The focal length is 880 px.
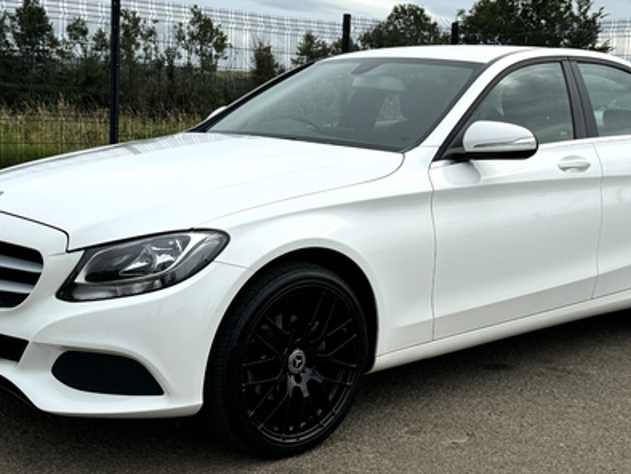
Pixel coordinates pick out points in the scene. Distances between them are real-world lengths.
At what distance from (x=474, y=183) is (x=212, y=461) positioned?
5.34 ft

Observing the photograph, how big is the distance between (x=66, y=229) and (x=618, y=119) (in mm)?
3184

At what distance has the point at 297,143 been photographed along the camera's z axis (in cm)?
405

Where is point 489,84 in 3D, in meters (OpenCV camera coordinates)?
(0.83, -0.73, 4.20)

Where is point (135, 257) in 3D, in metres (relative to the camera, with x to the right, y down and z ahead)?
(-0.61, 0.07, 3.04)

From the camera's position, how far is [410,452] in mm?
3571

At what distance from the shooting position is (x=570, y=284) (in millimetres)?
4425

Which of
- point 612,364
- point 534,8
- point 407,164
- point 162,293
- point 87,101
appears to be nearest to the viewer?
point 162,293

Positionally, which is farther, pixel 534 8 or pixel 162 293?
pixel 534 8

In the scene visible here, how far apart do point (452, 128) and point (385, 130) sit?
32 cm

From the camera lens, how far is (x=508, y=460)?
3507 mm

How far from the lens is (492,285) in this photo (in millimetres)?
4036

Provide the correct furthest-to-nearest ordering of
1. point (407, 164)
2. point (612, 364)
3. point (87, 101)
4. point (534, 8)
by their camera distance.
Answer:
point (534, 8) > point (87, 101) > point (612, 364) > point (407, 164)

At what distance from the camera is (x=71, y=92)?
34.7ft

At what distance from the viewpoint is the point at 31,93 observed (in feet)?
34.0

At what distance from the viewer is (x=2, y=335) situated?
125 inches

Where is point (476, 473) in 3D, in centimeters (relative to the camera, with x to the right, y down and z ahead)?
(61, 90, 339)

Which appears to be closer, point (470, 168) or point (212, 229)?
point (212, 229)

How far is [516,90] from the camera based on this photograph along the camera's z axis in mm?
4363

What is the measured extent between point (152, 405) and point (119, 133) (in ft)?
24.7

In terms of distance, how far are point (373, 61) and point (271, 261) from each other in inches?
72.0

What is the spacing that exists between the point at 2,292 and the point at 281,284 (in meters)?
0.99
